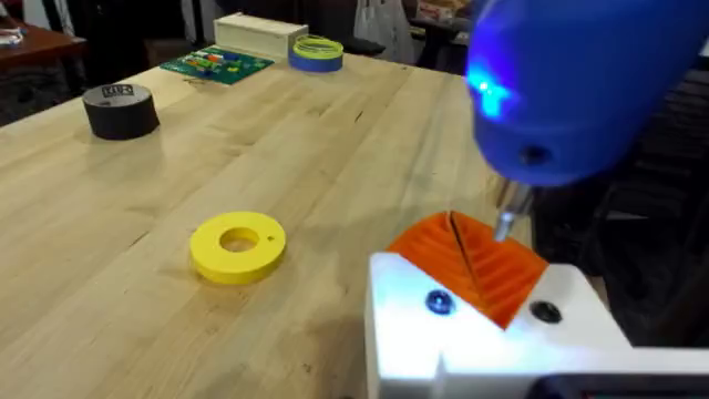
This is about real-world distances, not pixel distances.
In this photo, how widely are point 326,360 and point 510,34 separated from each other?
0.286 m

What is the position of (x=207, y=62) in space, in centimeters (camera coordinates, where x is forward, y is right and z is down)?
(82.0, -29.2, -28.7)

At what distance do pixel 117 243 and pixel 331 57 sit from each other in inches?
23.84

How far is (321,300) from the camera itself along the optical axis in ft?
1.178

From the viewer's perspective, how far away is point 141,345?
12.16 inches

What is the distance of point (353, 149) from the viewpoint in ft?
1.950

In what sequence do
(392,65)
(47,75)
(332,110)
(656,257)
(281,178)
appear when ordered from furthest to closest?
1. (47,75)
2. (656,257)
3. (392,65)
4. (332,110)
5. (281,178)

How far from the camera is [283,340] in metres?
0.323

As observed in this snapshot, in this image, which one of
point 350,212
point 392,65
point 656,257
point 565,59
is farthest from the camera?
point 656,257

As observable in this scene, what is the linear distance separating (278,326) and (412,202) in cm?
23.8

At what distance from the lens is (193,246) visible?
37.9 cm

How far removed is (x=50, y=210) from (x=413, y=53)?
4.661ft

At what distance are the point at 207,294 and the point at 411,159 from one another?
347 millimetres

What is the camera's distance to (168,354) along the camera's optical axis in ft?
1.000

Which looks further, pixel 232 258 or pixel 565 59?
pixel 232 258

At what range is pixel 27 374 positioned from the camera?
283 mm

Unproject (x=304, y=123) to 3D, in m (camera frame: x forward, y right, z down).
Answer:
(0.648, -0.076, -0.128)

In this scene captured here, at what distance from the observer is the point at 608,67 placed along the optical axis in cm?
7.2

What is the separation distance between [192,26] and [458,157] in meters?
1.960

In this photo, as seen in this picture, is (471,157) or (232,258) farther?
(471,157)

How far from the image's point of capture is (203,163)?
525mm

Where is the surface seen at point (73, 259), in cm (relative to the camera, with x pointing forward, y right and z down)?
(37.1, -25.6, 5.2)

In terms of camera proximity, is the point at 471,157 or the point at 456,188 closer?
the point at 456,188
